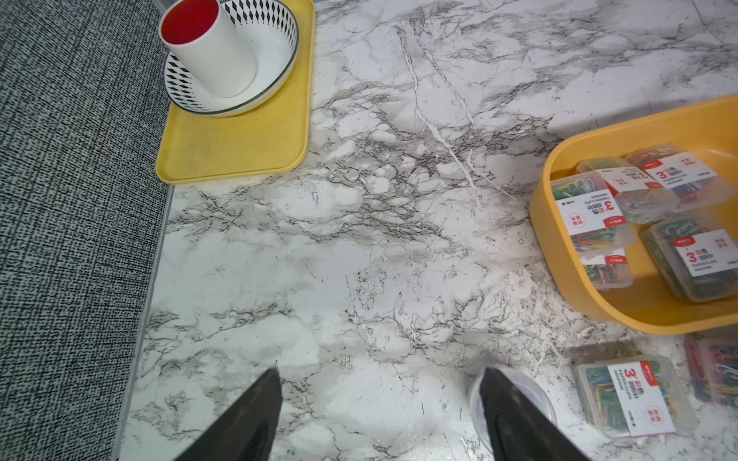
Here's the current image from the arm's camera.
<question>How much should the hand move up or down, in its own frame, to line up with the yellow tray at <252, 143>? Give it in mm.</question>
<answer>up: 34</answer>
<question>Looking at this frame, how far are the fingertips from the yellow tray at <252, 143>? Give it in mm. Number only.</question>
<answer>352</answer>
